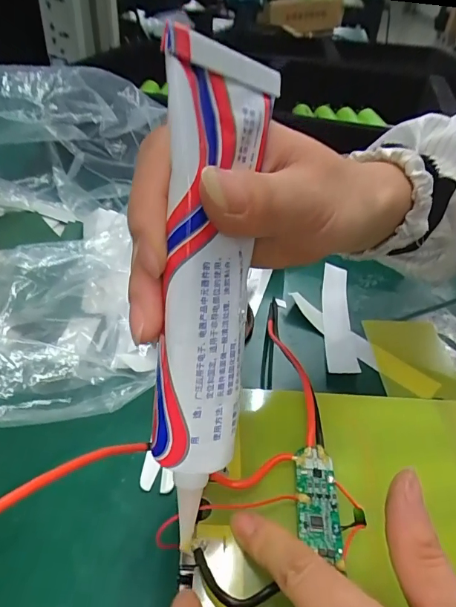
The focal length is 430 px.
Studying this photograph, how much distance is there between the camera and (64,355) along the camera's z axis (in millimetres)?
280

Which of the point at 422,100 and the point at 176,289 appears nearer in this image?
the point at 176,289

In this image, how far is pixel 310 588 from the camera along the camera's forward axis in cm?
13.9

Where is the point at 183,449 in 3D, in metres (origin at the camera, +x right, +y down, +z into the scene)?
(-0.015, 0.049, 0.145)

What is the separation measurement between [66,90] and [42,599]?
0.33m

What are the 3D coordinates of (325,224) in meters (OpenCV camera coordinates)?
(0.036, -0.029, 0.157)

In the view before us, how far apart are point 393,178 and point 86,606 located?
0.853ft

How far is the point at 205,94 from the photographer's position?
118mm

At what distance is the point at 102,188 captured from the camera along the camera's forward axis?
43.3 centimetres

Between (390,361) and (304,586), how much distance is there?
25.1cm

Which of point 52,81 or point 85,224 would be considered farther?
point 85,224

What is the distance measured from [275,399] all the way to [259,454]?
0.110 ft

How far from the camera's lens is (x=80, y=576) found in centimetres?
22.5

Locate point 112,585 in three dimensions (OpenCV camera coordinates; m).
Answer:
(-0.060, 0.147, 0.223)

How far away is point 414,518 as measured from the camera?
141 mm

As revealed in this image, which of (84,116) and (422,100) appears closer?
(84,116)

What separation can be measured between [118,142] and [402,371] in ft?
1.09

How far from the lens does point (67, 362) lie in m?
0.28

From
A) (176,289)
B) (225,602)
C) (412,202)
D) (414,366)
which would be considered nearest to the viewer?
(176,289)

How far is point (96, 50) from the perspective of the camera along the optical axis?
26.32 inches

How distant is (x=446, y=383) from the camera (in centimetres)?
34.4

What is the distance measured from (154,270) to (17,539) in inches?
7.68

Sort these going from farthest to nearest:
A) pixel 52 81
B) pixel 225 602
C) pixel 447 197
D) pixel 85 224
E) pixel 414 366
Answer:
pixel 85 224 > pixel 414 366 > pixel 52 81 > pixel 447 197 > pixel 225 602
